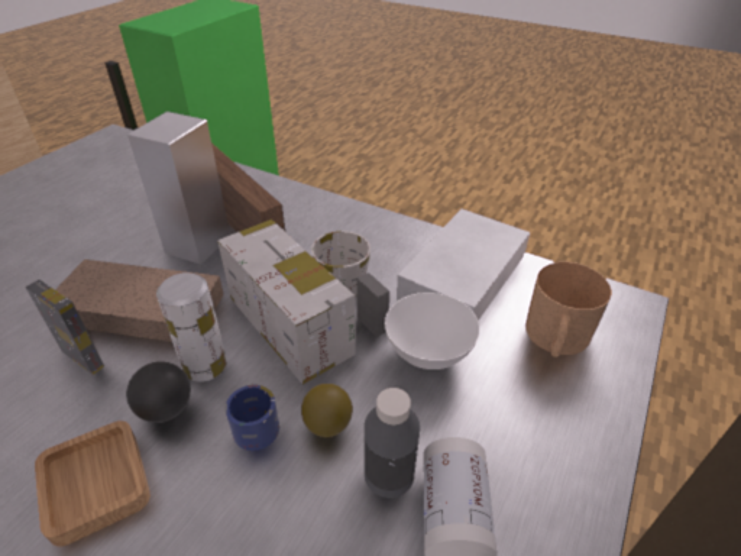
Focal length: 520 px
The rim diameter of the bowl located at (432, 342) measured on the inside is 0.112m.
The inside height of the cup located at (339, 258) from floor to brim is 0.071m.
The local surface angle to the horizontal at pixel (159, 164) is 90°.
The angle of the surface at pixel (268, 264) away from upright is 90°.
